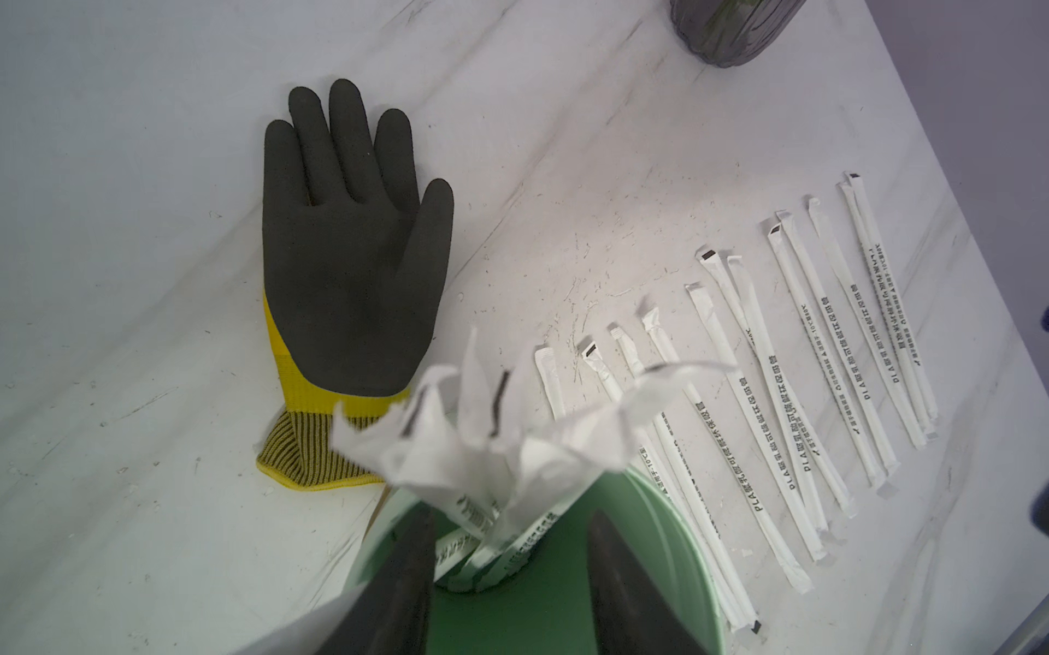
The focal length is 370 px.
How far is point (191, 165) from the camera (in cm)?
23.3
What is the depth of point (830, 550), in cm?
29.4
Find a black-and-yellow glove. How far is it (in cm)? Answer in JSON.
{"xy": [355, 244], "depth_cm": 22.9}
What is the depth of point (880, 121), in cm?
38.6
